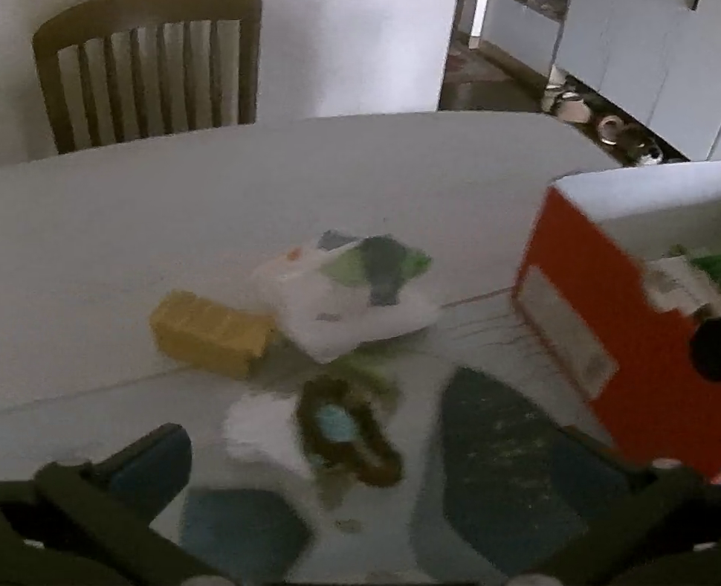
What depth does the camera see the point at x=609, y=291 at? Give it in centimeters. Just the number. 31.6
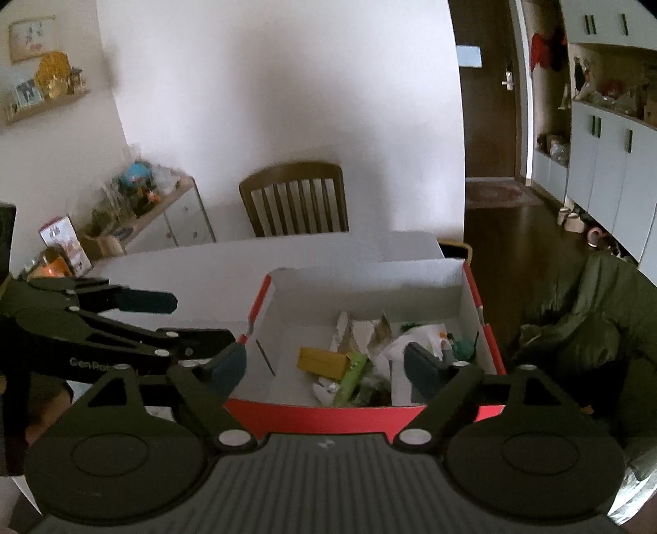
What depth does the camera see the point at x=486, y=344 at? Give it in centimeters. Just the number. 29.3
